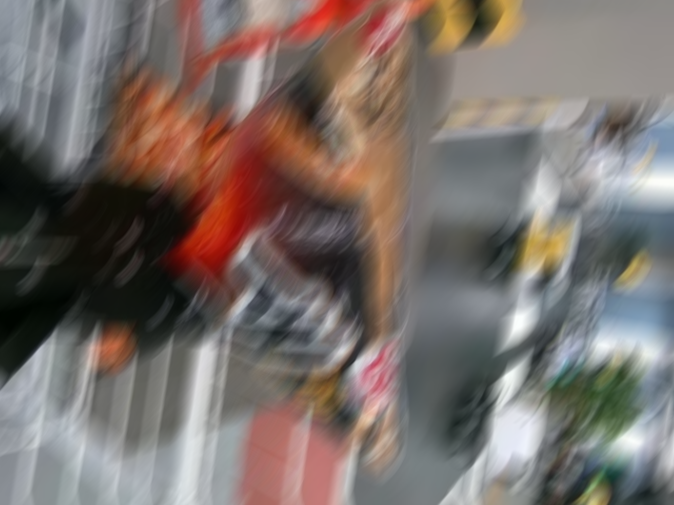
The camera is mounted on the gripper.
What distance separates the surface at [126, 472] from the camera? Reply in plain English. The estimated depth of the surface at [126, 472] from the camera is 34 cm.
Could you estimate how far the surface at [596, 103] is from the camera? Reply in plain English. Measured from the camera, the surface at [596, 103] is 156 cm away.
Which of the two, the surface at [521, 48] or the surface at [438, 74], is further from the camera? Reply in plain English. Of the pair the surface at [521, 48] and the surface at [438, 74], the one farther out is the surface at [521, 48].
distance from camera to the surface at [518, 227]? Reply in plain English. The surface at [518, 227] lies at roughly 422 cm from the camera.
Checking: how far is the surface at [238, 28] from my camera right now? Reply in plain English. Along the camera's viewing axis, the surface at [238, 28] is 22 cm out.
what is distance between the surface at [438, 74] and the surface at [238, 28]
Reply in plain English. A straight line from the surface at [438, 74] to the surface at [238, 28] would be 92 cm long.
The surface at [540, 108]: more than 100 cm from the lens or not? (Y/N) Y
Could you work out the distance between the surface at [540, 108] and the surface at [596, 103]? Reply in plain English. A string stretched from the surface at [540, 108] to the surface at [596, 103] would measure 21 cm.
